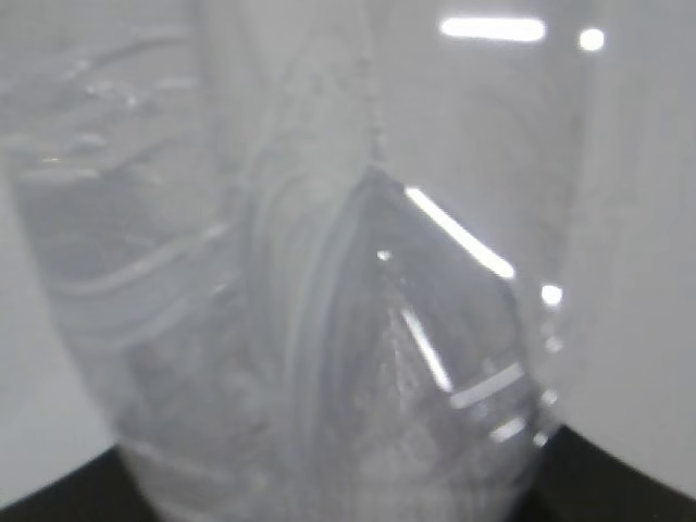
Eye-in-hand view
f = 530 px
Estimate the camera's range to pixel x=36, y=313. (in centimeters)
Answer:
30.0
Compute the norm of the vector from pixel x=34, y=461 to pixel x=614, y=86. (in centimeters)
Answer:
41.7
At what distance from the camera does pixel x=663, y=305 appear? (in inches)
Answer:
12.4
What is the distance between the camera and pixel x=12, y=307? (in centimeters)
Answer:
28.5
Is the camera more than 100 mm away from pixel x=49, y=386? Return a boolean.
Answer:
True
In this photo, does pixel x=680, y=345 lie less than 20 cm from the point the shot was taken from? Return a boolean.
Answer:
False
